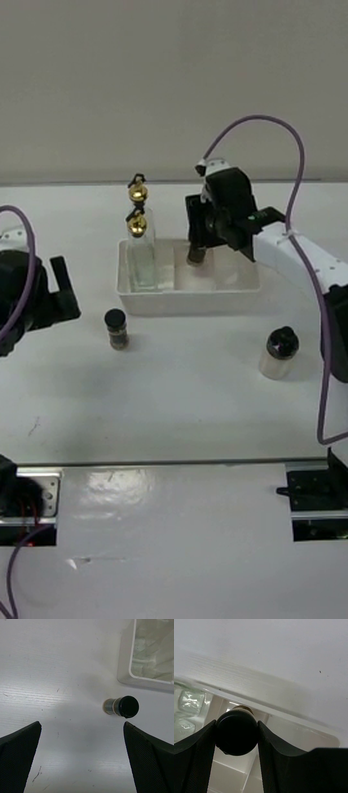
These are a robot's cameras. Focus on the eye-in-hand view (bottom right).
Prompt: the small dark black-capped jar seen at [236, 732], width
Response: 4.1 centimeters.

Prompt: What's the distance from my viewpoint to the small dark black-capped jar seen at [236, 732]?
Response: 12.2 centimeters.

